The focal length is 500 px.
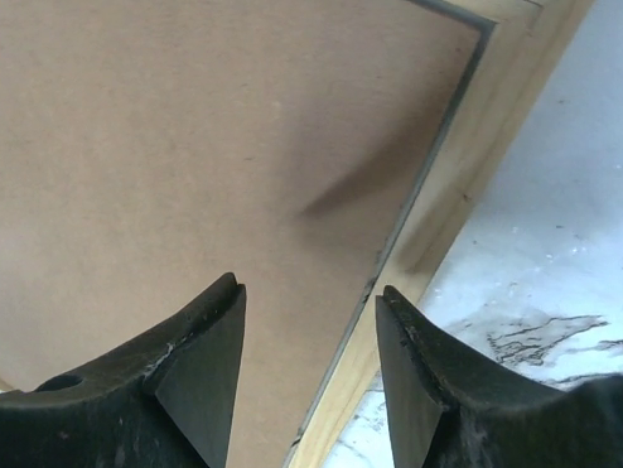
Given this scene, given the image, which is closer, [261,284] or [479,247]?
[479,247]

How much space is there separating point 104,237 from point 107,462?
18.4cm

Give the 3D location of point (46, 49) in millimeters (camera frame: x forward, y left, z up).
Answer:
(181, 97, 67)

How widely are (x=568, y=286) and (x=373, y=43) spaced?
9.5 centimetres

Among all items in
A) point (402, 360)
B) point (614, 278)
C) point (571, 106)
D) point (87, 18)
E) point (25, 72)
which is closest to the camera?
point (402, 360)

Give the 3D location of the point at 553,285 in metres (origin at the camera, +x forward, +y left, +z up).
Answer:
(0.153, -0.076, -0.016)

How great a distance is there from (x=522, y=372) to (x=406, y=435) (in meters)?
0.105

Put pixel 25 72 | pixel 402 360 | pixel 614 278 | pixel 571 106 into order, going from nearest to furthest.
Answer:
1. pixel 402 360
2. pixel 571 106
3. pixel 614 278
4. pixel 25 72

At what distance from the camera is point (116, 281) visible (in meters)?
0.248

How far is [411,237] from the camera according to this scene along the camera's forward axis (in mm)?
157

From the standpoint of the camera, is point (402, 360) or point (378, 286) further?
point (378, 286)

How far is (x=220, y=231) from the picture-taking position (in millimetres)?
193

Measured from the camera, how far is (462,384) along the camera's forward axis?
0.249 feet

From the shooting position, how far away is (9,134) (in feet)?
0.721

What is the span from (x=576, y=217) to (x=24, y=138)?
218 millimetres

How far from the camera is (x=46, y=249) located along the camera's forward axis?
0.261 metres

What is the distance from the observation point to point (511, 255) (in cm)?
15.4

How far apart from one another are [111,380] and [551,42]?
0.378 feet

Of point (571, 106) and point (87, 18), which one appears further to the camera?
point (87, 18)

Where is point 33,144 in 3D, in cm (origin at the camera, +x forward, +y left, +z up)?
(21.6, 12.0, 3.9)

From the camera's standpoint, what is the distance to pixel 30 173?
229 mm

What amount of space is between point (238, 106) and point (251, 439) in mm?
197

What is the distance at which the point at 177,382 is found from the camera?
9.0 cm
